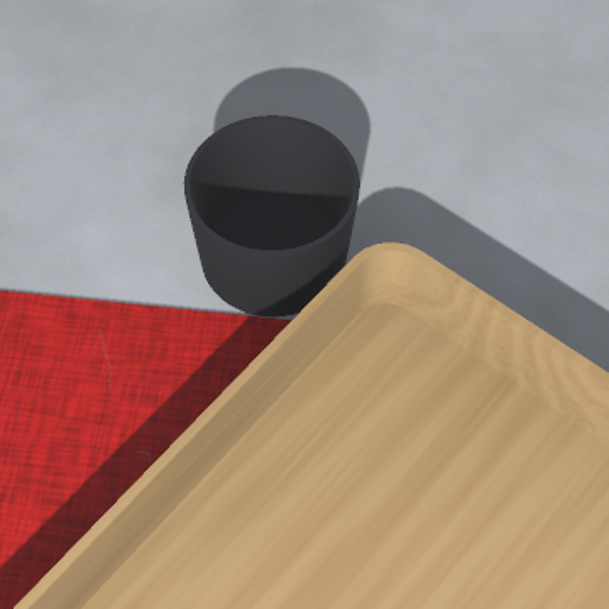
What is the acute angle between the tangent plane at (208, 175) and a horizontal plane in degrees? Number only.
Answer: 86
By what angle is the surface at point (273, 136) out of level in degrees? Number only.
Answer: 86
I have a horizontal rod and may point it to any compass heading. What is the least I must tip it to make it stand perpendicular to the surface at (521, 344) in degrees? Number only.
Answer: 0
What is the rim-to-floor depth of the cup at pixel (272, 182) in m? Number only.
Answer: 0.038
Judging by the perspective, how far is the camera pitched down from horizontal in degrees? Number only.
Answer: 58
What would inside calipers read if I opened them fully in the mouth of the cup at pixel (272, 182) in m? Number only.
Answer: 0.052
